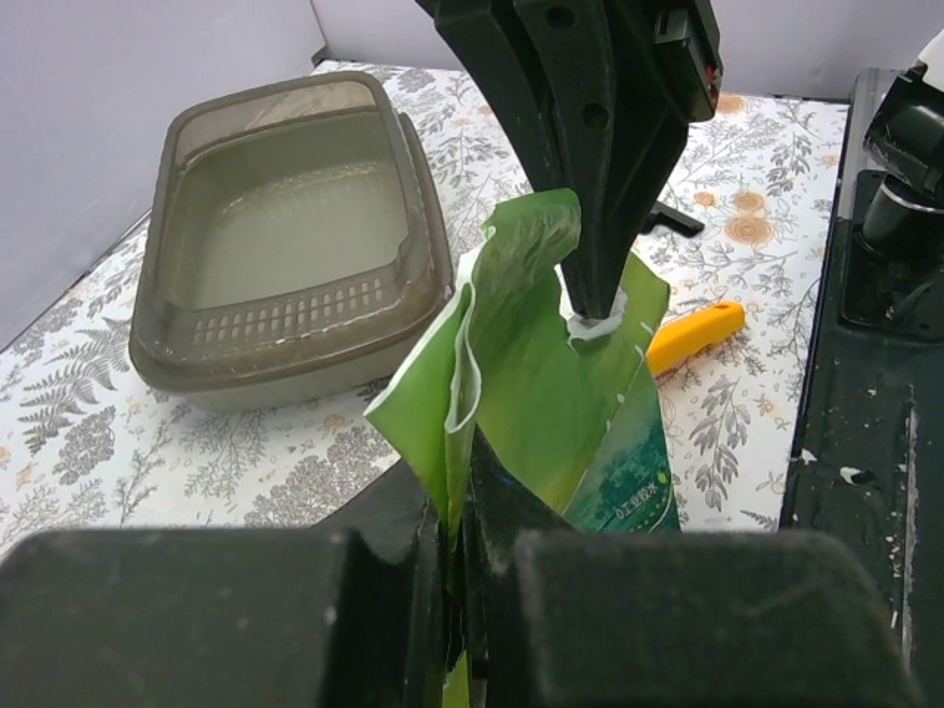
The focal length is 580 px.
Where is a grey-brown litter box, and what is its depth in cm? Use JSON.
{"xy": [297, 273], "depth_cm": 57.7}
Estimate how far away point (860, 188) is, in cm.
52.5
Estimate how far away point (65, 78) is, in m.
0.599
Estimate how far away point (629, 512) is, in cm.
26.7
